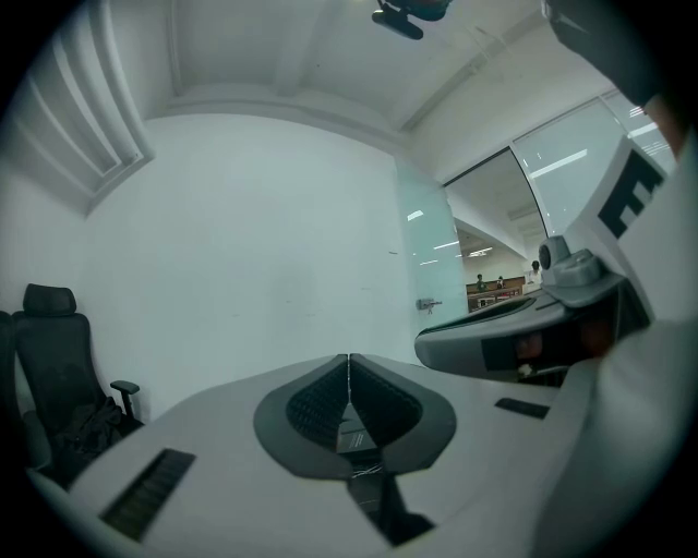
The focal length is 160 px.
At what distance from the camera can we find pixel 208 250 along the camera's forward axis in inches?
28.16

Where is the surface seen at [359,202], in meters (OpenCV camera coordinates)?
(0.090, -0.555, 1.179)

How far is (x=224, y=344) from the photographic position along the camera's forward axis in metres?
0.68

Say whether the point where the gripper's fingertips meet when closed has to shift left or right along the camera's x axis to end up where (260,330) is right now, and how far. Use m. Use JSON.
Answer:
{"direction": "left", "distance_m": 0.460}

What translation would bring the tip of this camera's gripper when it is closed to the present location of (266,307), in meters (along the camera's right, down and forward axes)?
(-0.433, 0.117, 0.699)

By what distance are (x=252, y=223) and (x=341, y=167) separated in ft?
2.69

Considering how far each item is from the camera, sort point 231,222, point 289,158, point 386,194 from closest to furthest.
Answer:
point 231,222 < point 289,158 < point 386,194

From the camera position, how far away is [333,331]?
3.077 ft

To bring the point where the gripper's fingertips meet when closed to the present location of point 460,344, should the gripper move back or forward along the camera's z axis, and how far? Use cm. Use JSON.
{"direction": "back", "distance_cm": 2.4}

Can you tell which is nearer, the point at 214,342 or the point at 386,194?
the point at 214,342

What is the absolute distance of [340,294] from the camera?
3.285 feet

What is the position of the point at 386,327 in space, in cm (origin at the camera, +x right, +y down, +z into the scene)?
(27.2, 36.1, 109.5)

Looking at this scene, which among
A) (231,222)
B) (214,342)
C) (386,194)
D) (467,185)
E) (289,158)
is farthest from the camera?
(467,185)

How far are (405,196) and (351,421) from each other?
1.61m

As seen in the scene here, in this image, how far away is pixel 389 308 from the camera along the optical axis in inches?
44.65

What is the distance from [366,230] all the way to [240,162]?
983 millimetres

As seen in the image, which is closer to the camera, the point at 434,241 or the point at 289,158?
the point at 289,158

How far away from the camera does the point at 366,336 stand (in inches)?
40.21

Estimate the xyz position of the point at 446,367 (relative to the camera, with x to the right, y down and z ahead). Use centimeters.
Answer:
(7.0, 6.5, 9.7)

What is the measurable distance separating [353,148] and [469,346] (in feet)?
5.48

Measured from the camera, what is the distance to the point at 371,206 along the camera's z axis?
121.9cm

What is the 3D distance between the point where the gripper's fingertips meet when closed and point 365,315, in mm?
965

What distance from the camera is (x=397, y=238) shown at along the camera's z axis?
4.200 feet

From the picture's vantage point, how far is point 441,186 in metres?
1.72

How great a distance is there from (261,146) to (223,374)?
1.44 m

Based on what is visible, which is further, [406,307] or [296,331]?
[406,307]

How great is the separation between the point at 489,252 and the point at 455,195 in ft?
9.99
